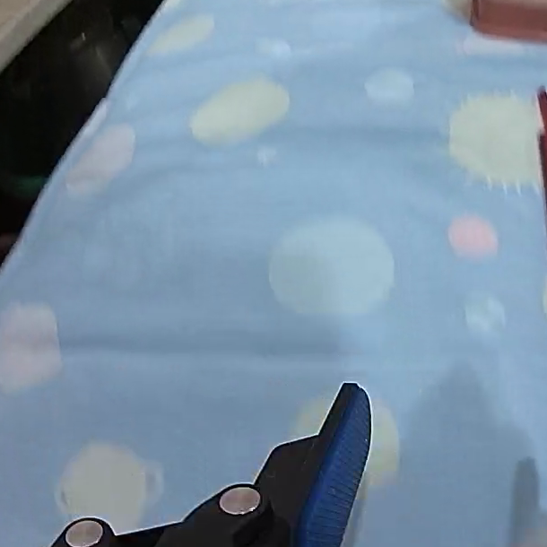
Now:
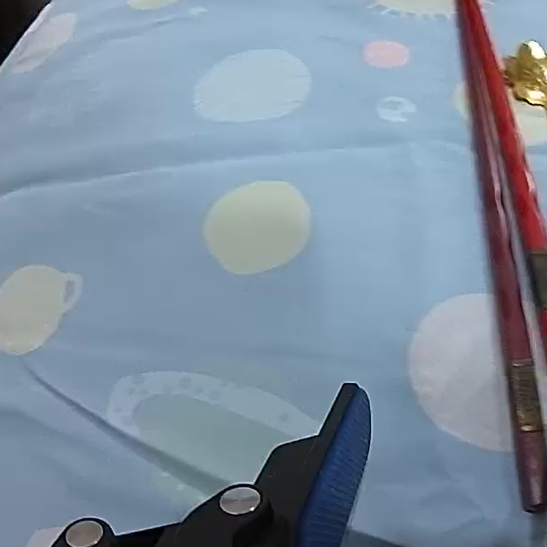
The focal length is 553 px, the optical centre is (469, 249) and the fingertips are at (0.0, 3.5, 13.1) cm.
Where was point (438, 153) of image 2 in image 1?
[527, 369]
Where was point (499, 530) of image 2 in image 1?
out of view
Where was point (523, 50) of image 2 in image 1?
out of view
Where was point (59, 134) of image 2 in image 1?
[123, 293]
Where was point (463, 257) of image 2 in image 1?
out of view
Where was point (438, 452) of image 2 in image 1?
out of view
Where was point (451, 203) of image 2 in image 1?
[538, 427]
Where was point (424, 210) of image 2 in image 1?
[512, 436]
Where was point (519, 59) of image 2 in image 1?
out of view
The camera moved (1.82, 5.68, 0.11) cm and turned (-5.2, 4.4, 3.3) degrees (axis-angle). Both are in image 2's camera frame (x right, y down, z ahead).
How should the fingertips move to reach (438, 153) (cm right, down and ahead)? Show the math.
Same point in image 1: (527, 369)
Lens distortion: small
Without the rotation = (527, 369) rotated by (5.2, -4.4, -3.3) degrees = (489, 315)
Parallax in y = 315 − 153 = 162 px
Pixels from centre = 315 − 249 = 66 px
Depth = (focal length × move down − pixels from centre × move ahead) / parallax = (553 × 5.68 − 66 × 0.11) / 162 = (3141.04 − 7.26) / 162 = 3133.78 / 162 = 19.3 cm
Right of the camera = (x − centre x) × depth / focal length = (438 − 469) × 19.3 / 553 = -1.1 cm
Down from the camera = (y − centre y) × depth / focal length = (153 − 249) × 19.3 / 553 = -3.4 cm
Offset = (right, down, depth) − fingertips = (-1.1, -3.4, 19.3) − (0.0, 3.5, 13.1) = (-1.1, -6.9, 6.2) cm
Between the fingers? no
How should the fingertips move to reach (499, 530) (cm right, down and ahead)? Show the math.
Same point in image 1: out of view, so can't triangulate
Depth ≈ 12.5 cm
Right of the camera ≈ 0.8 cm
Down from the camera ≈ 7.0 cm
Offset = (right, down, depth) − fingertips = (0.8, 7.0, 12.5) − (0.0, 3.5, 13.1) = (0.8, 3.5, -0.6) cm
Between the fingers? no
